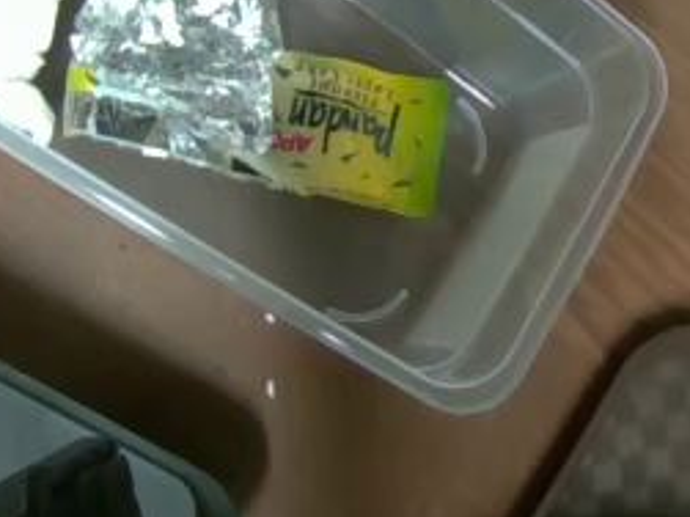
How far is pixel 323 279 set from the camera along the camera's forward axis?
341 millimetres

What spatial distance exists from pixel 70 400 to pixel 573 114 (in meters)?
0.192

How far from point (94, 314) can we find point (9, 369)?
1.15 inches

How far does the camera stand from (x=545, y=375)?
35.8 cm

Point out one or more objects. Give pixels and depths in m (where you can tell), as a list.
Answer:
- clear tub [564,59]
- silver wrapper [180,31]: 0.311 m
- yellow-green packet [355,133]: 0.335 m

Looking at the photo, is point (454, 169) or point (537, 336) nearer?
point (537, 336)

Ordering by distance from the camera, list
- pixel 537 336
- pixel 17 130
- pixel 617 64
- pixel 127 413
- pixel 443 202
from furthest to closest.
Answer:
pixel 443 202
pixel 127 413
pixel 17 130
pixel 617 64
pixel 537 336

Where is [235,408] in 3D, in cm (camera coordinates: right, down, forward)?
(-3.6, 5.1, 33.3)

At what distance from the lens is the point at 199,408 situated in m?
0.331

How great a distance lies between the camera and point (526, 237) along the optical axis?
29.8 centimetres

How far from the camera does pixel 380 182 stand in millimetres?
334

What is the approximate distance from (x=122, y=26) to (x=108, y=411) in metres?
0.127

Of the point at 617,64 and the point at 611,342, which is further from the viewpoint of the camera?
the point at 611,342

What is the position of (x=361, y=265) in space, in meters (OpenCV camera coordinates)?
(0.007, 0.002, 0.343)

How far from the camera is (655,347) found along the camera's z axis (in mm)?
364

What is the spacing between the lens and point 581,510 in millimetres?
354

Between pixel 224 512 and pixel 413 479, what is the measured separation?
0.224ft

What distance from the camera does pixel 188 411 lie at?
33.0 cm
